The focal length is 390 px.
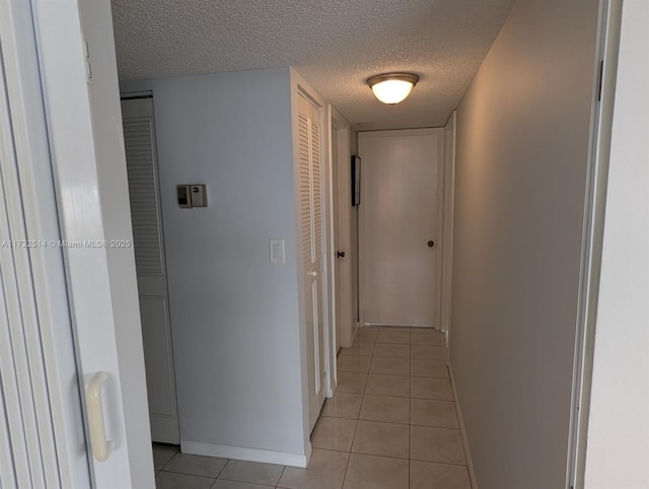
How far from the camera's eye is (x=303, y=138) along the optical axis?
2223 mm

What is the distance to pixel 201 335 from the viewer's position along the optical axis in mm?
2209

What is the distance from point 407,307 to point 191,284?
2.69 m

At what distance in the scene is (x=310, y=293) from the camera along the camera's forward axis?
2424mm

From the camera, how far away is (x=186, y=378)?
2271 millimetres

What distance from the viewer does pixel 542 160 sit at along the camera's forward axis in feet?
3.36

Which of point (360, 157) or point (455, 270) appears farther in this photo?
point (360, 157)

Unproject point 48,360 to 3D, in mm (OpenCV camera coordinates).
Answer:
(-423, 178, 590)

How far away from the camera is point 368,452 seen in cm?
226

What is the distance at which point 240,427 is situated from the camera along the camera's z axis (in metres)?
2.23

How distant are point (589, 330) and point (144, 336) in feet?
7.52

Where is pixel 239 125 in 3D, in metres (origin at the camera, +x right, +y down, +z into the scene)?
(-0.44, -0.62, 2.01)

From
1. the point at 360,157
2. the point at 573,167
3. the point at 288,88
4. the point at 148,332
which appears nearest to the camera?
the point at 573,167

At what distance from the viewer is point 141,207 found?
220 cm

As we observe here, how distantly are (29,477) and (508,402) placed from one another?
4.40ft

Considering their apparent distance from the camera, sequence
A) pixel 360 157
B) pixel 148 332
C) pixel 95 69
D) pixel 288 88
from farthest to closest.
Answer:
pixel 360 157 > pixel 148 332 > pixel 288 88 > pixel 95 69

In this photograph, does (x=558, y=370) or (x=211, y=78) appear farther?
(x=211, y=78)

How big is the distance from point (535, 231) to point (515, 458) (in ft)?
2.41

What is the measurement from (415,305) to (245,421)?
251cm

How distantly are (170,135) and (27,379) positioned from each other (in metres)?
1.76

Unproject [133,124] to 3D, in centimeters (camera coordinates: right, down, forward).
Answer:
(-106, -67, 213)

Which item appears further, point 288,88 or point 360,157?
point 360,157

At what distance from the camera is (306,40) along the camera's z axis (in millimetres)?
1561
